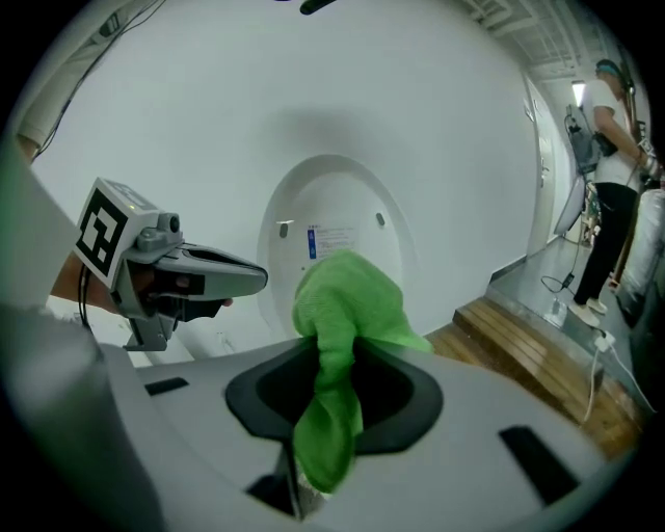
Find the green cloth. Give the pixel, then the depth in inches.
<343, 313>, 3.9 in
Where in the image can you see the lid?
<335, 223>
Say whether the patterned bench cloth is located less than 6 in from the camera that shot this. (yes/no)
Not visible
